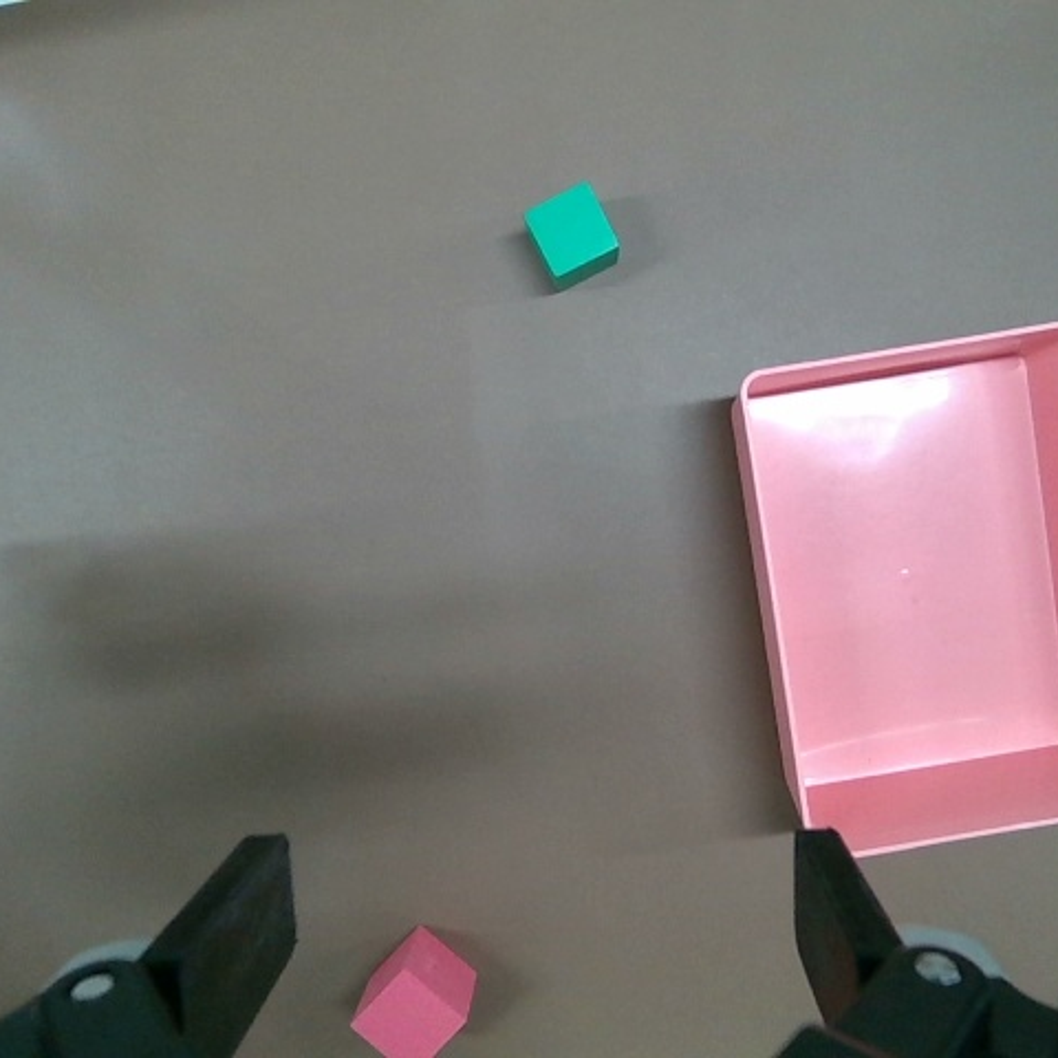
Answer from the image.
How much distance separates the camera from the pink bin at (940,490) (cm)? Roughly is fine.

63 cm

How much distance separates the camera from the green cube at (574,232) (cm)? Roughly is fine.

57 cm

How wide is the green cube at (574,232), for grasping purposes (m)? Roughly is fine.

0.05 m

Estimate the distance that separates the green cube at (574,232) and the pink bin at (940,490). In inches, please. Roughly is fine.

13 in

